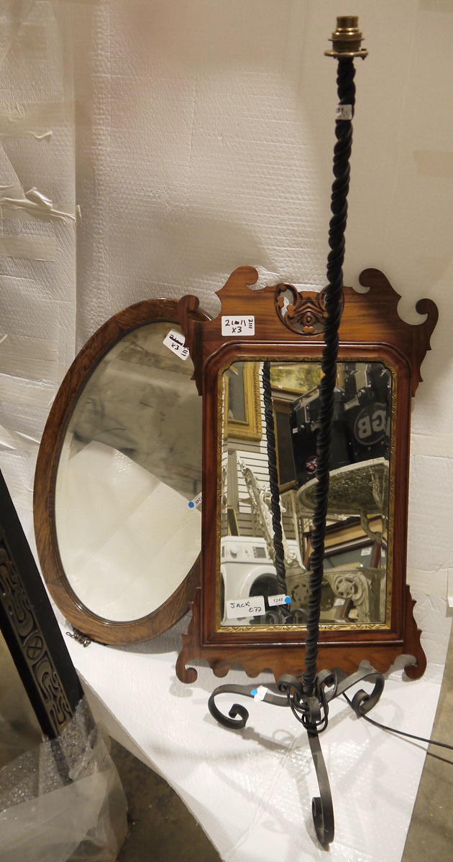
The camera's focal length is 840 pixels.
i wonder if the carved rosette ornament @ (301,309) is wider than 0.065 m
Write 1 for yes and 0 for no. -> 1
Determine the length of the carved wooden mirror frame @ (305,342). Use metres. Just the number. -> 0.66
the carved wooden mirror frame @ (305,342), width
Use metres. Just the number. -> 0.36
